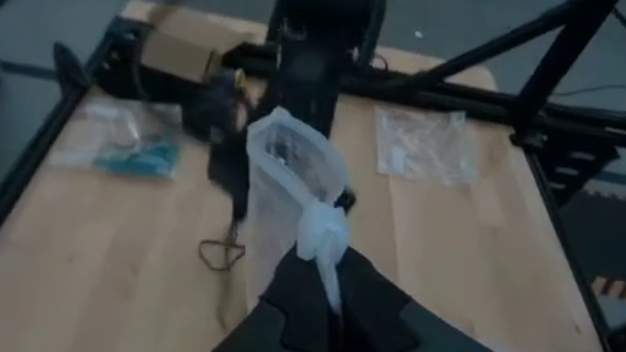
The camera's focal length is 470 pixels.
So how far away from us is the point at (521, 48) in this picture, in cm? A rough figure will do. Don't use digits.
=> two hundred seventy-eight centimetres
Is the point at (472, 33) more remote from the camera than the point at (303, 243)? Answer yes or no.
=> yes
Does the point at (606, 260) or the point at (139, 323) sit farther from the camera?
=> the point at (606, 260)
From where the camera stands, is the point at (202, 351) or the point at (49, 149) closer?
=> the point at (202, 351)
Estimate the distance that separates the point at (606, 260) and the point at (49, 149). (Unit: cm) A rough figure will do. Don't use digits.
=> one hundred seventy-eight centimetres
